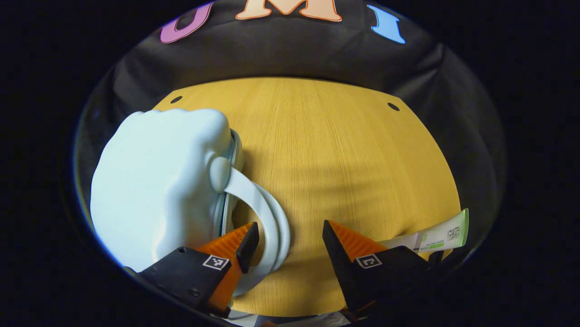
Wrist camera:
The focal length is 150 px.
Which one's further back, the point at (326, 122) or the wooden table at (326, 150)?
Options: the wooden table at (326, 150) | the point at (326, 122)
the point at (326, 122)
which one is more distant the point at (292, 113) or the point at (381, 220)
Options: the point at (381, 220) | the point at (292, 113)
the point at (292, 113)
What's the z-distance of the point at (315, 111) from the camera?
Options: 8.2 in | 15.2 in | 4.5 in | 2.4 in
15.2 in
